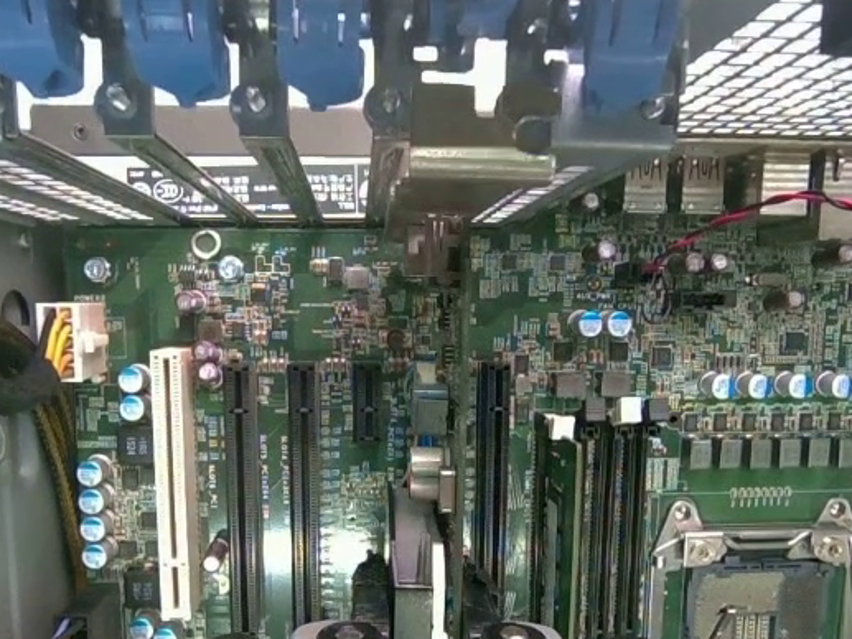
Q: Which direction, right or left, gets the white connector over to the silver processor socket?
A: right
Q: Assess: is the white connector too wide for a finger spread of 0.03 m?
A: No
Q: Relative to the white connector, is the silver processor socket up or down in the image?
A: down
